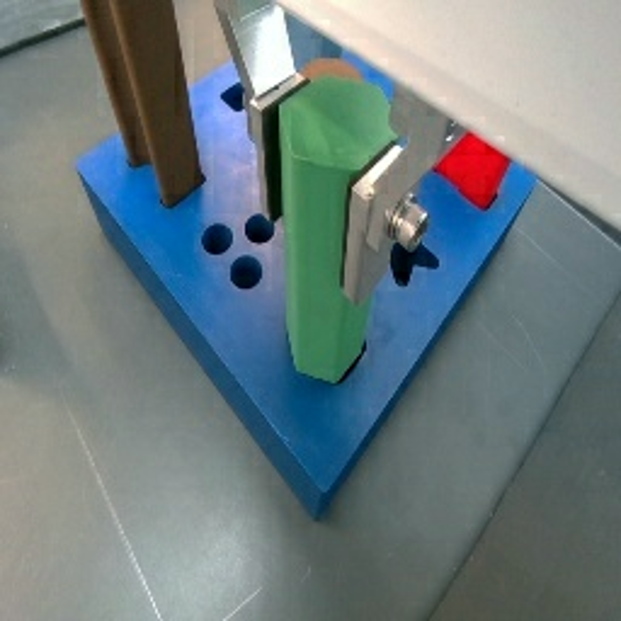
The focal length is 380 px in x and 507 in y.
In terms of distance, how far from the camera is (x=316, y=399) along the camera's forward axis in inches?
7.44

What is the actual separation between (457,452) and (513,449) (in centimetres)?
3.7

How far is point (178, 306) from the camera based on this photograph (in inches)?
8.31

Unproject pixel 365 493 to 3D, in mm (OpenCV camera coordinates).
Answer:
(36, 80, 219)

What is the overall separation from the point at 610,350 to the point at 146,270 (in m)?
0.305

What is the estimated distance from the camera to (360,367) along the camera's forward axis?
0.198 m

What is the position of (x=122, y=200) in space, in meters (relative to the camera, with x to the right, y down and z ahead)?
(-0.115, -0.052, 0.238)

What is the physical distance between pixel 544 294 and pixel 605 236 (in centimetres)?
8.4

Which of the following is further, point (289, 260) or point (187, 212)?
point (187, 212)

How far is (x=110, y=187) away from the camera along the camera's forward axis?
0.797ft

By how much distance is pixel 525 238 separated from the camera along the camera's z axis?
309mm

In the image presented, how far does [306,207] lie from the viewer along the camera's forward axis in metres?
0.128

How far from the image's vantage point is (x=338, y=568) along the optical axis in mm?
202

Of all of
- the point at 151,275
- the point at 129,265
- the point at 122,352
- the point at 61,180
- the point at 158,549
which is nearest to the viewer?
the point at 158,549

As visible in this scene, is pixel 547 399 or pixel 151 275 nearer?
pixel 151 275

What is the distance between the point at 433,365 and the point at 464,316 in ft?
0.137

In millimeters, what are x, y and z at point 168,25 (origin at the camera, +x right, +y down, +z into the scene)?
(-65, -104, 182)

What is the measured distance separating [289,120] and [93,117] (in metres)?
0.302

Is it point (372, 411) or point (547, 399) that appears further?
point (547, 399)

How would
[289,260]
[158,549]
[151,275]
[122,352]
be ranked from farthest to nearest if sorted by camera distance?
[122,352]
[151,275]
[158,549]
[289,260]

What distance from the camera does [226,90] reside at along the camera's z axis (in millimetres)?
292

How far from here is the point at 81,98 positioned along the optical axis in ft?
1.167

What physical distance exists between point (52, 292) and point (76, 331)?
34mm
